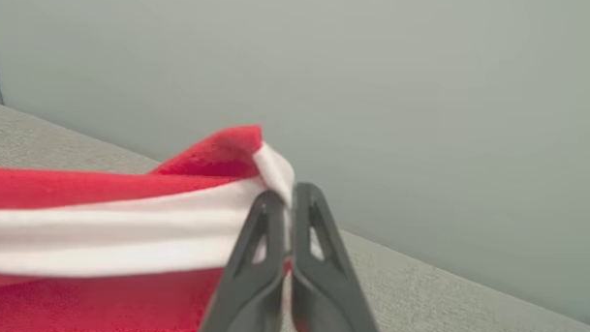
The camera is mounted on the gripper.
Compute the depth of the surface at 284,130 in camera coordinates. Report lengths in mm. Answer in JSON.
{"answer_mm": 570}

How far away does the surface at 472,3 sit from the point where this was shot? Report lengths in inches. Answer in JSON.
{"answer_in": 17.2}

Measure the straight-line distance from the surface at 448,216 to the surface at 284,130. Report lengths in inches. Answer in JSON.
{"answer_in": 8.5}

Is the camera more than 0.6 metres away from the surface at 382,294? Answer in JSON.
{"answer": false}

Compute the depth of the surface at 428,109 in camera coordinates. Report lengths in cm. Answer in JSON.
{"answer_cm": 50.2}

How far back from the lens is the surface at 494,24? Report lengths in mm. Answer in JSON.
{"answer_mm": 439}

